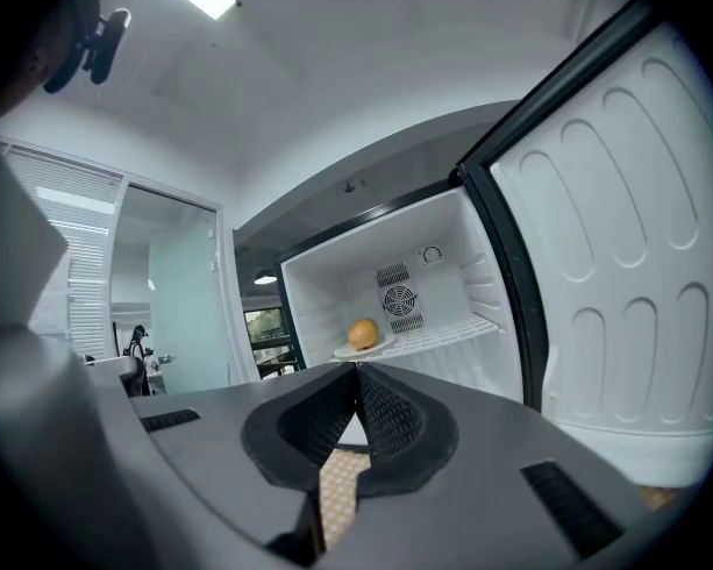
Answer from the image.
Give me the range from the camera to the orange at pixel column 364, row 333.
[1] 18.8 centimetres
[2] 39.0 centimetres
[2]
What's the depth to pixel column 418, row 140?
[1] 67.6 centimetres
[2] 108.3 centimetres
[2]
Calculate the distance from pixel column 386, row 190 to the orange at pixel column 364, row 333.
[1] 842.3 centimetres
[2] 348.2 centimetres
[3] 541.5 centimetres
[2]
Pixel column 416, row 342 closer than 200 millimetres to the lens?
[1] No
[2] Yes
[1]
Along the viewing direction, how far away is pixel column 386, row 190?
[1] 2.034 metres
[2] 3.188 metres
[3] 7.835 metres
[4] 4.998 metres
[2]
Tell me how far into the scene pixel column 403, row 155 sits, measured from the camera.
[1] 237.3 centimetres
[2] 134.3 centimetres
[1]
